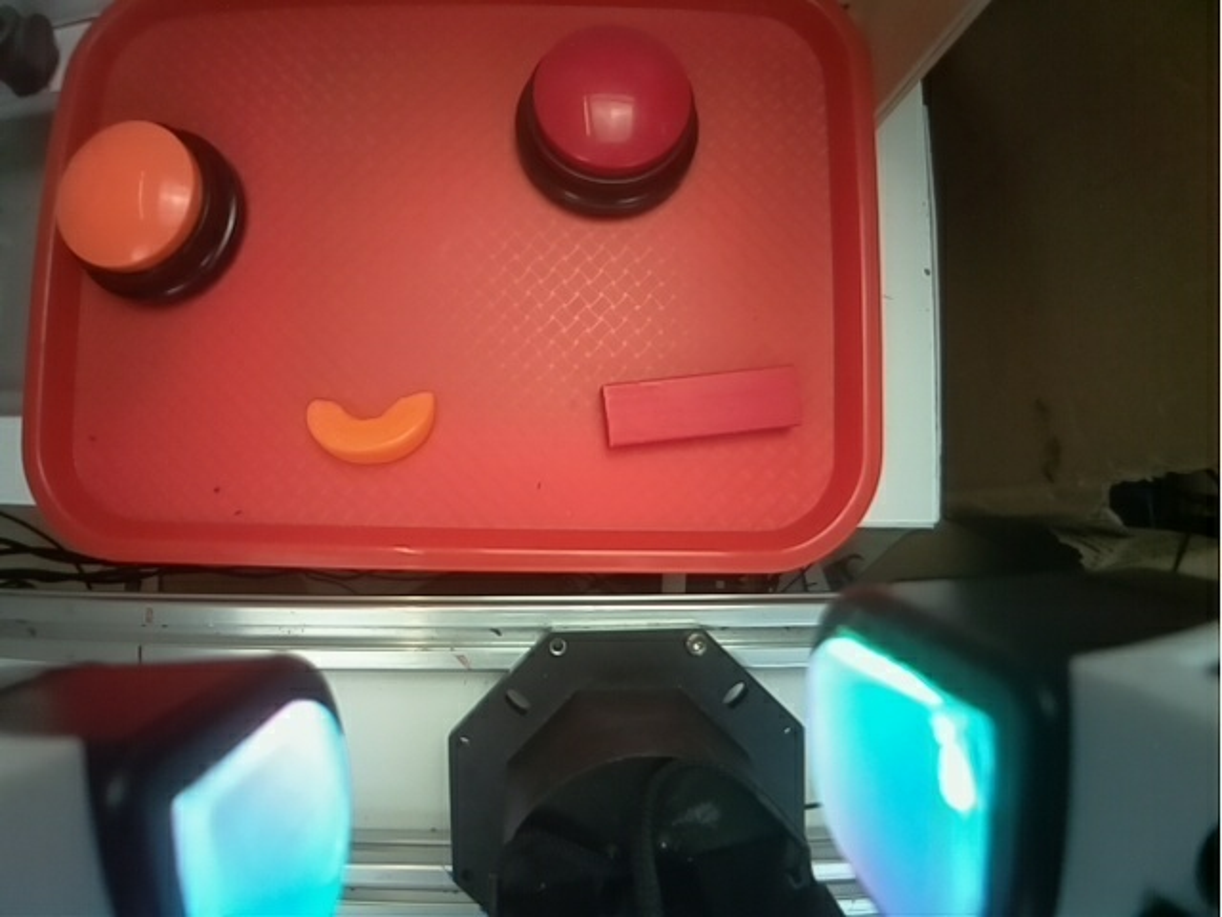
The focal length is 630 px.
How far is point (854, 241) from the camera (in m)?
0.296
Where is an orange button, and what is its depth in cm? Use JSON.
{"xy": [140, 201], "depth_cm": 26.1}
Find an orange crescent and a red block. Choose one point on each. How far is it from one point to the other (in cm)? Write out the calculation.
Orange crescent: at (373, 430), depth: about 28.4 cm
Red block: at (701, 405), depth: about 28.6 cm
Gap in the image plane: about 14.9 cm
Depth gap = 28.6 - 28.4 = 0.2 cm
Distance = sqrt(gap in the image plane^2 + depth gap^2) = sqrt(14.9^2 + 0.2^2) = 14.9 cm
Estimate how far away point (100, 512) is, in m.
0.287
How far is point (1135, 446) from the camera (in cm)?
26.2
